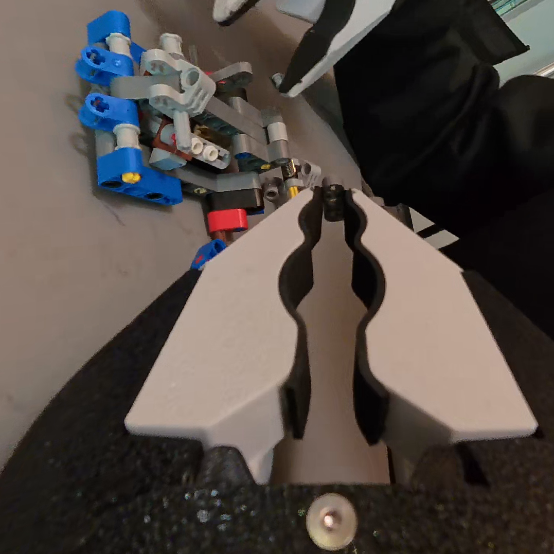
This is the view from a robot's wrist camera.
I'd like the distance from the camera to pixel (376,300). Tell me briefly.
Measured from the camera, pixel (376,300) is 3.6 in away.
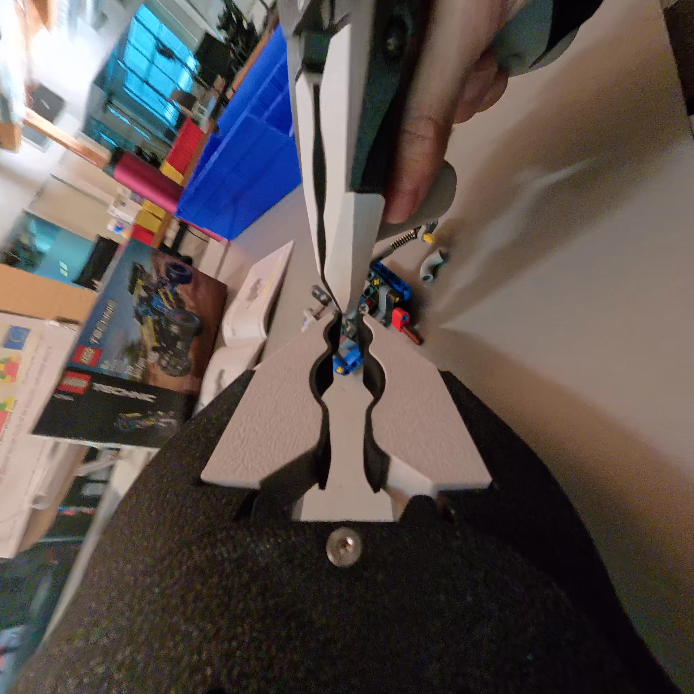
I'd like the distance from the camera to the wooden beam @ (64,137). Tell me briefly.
Measured from the camera, the wooden beam @ (64,137) is 194.6 in away.
